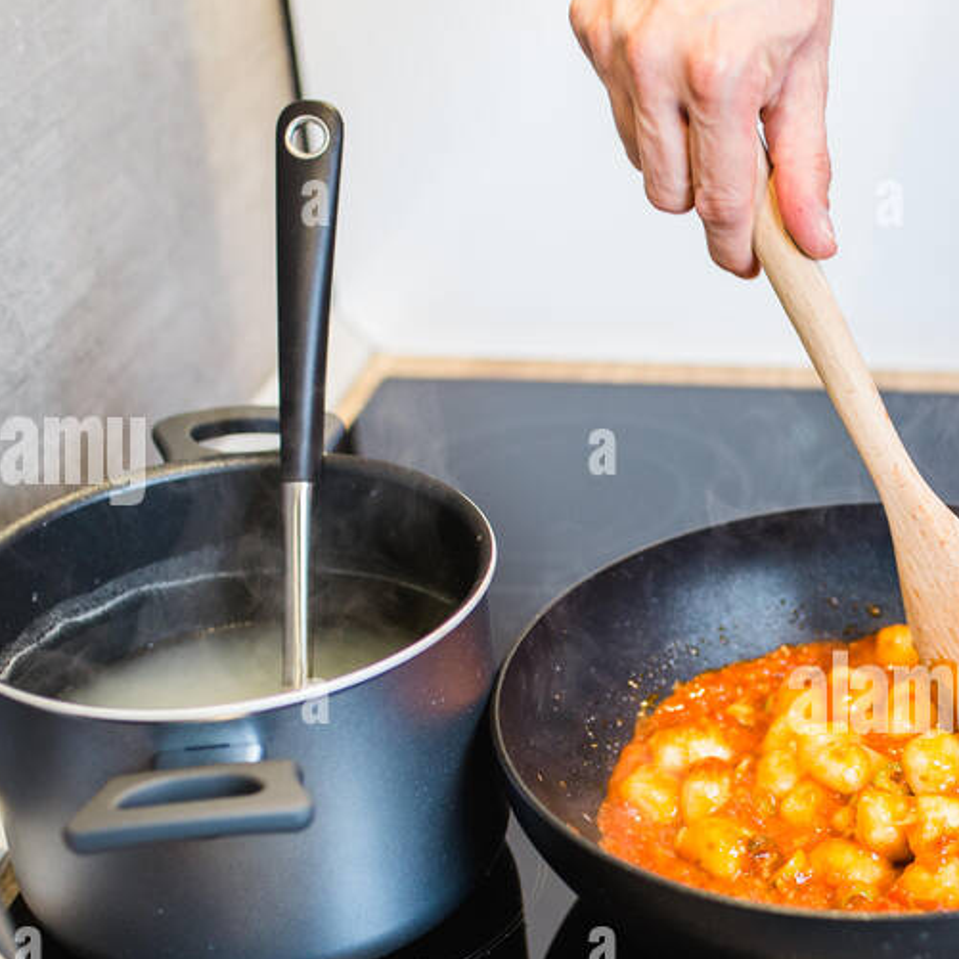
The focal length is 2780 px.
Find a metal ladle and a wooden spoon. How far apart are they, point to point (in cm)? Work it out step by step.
Metal ladle: pixel (305, 349), depth ≈ 93.7 cm
Wooden spoon: pixel (933, 536), depth ≈ 99.4 cm
Offset across the image ≈ 22.0 cm
Depth offset = 99.4 - 93.7 = 5.7 cm
Total distance = √(offset across the image² + depth offset²) = √(22.0² + 5.7²) = 22.7 cm
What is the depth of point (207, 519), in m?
0.999
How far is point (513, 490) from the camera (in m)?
1.245
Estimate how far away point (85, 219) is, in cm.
111.2
